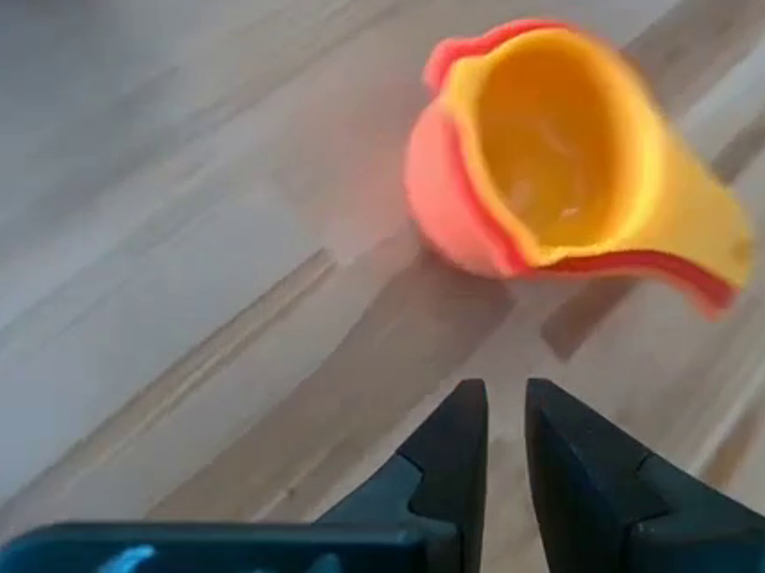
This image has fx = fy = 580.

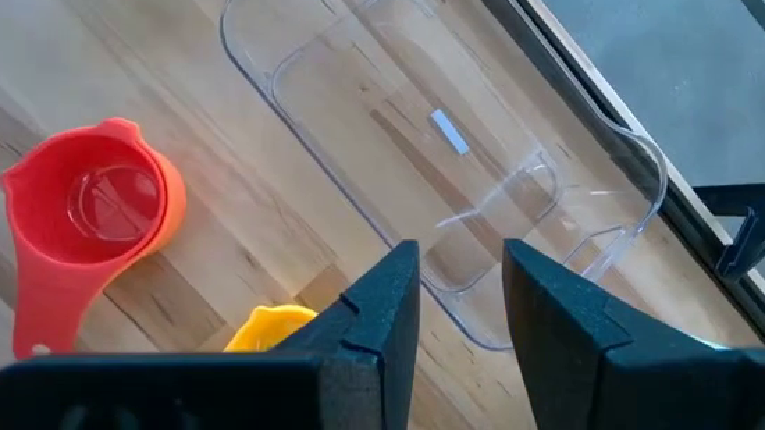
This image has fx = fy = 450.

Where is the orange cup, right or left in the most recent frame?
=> left
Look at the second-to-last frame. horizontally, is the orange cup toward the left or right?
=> right
